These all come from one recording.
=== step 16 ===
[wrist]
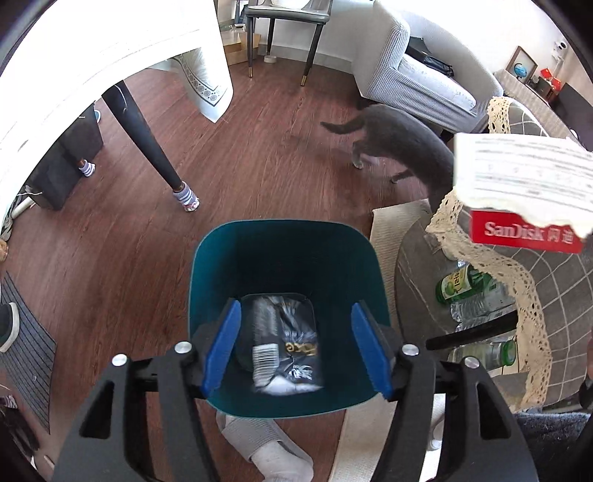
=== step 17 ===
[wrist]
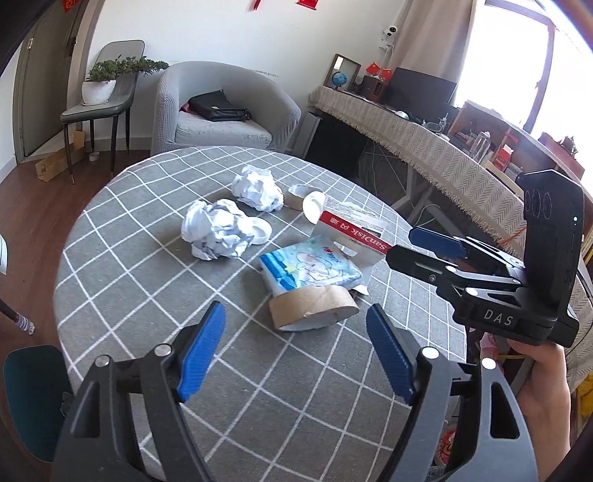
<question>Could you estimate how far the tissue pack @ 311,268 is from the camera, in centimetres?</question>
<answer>18 centimeters</answer>
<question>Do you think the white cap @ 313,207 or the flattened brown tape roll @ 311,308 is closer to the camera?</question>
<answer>the flattened brown tape roll</answer>
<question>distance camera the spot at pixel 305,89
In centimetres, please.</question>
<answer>141 centimeters</answer>
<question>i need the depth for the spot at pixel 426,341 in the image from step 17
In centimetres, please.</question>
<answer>19 centimeters</answer>
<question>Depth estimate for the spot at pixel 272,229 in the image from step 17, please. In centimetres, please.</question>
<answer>24 centimeters</answer>
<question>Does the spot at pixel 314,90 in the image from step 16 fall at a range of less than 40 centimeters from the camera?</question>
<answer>no</answer>
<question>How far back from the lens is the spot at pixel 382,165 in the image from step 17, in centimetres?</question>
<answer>150 centimeters</answer>
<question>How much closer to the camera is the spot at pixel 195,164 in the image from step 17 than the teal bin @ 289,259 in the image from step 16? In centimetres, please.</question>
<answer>8 centimeters</answer>
